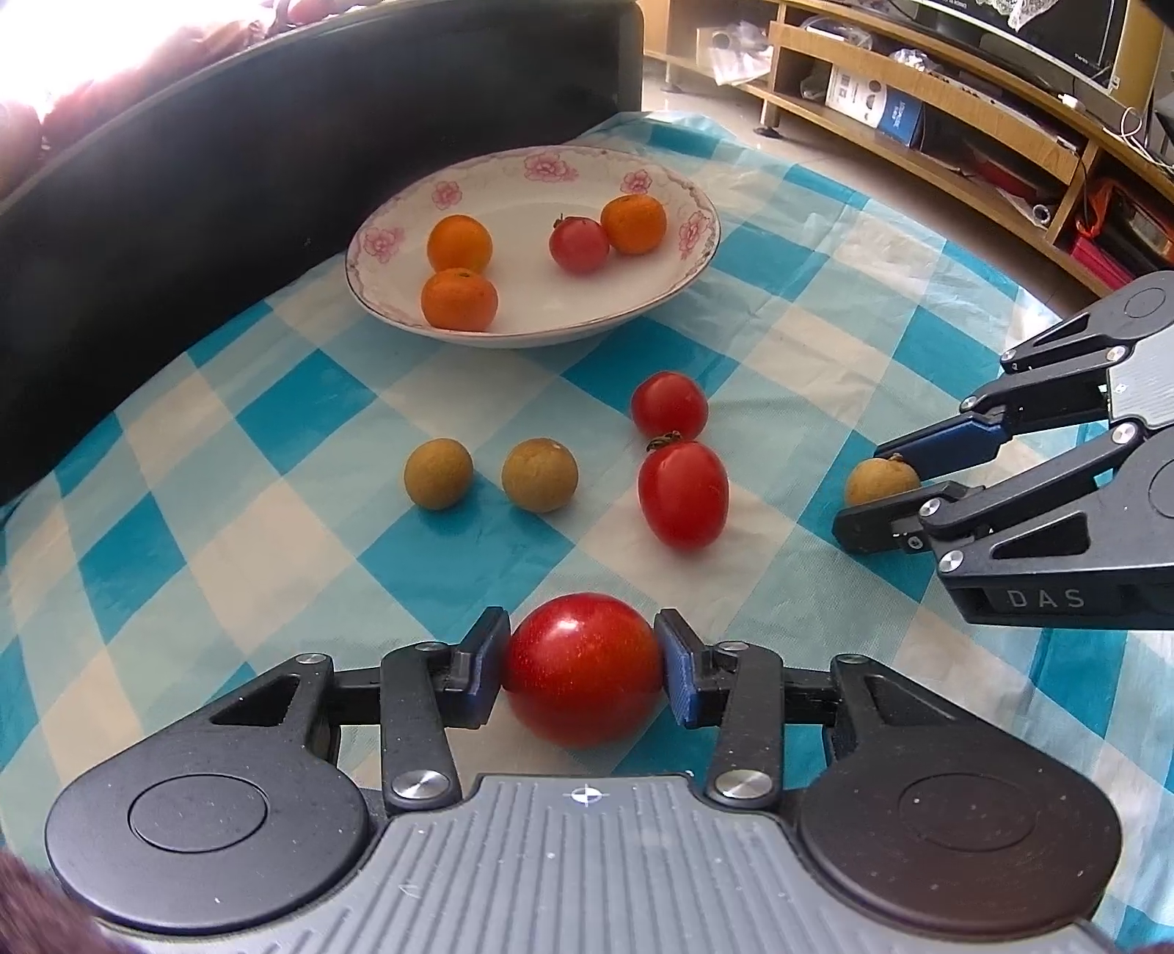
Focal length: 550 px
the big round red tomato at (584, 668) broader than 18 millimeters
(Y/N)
Y

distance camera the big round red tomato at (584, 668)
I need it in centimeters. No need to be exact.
12 centimeters

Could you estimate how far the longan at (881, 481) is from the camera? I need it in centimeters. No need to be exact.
17 centimeters

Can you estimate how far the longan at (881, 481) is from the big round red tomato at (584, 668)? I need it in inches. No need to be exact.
5 inches

